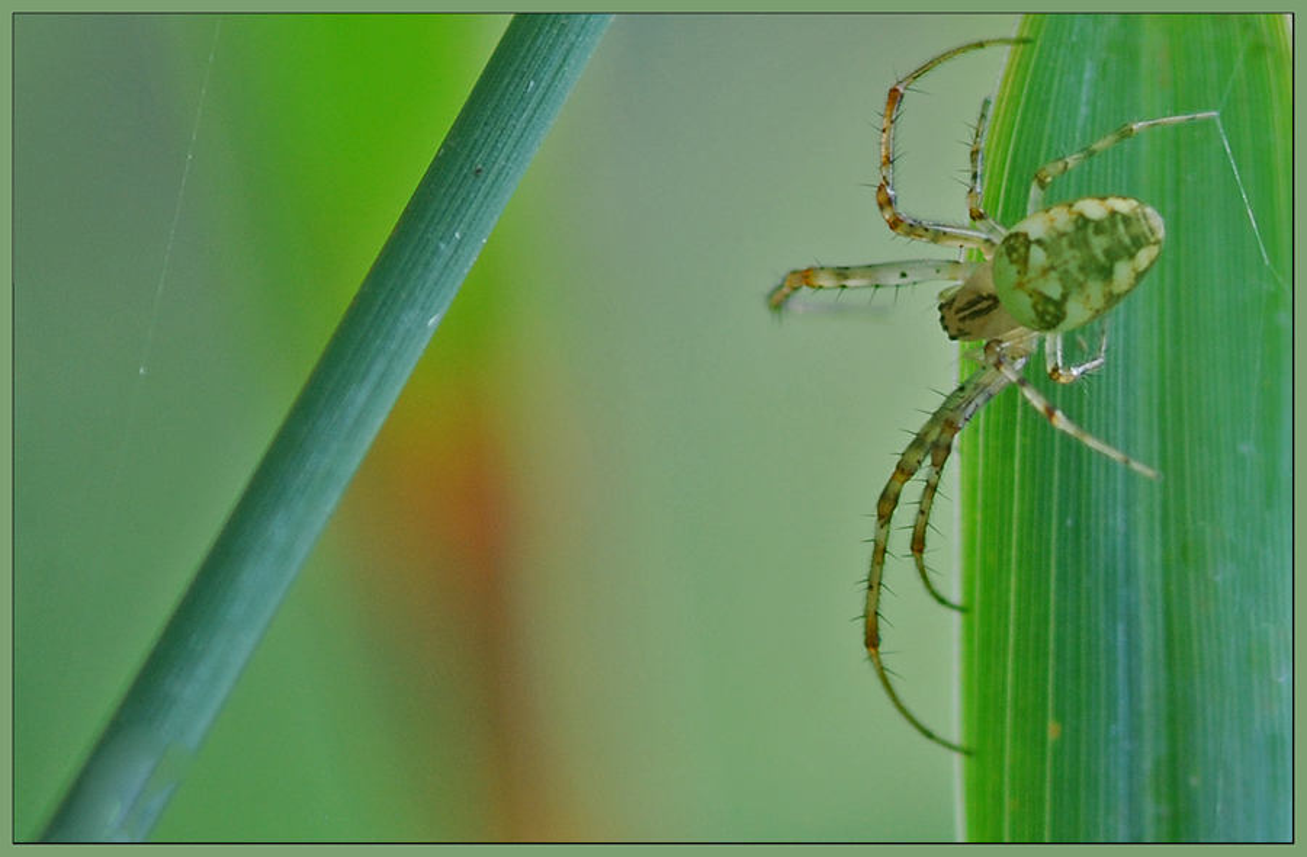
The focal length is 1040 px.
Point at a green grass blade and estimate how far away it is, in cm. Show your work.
Position in the image: (1182, 394)
Opposite edges: (1118, 835), (1171, 16)
Size in the image = sqrt((1171 - 1118)^2 + (835 - 16)^2) = 821 px
True size: about 2.7 cm
Depth = focal length * true size / size in the image = 1040 * 2.7 / 821 = 3.4 cm
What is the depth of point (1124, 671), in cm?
3.3
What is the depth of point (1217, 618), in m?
0.03
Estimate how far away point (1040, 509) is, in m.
0.03
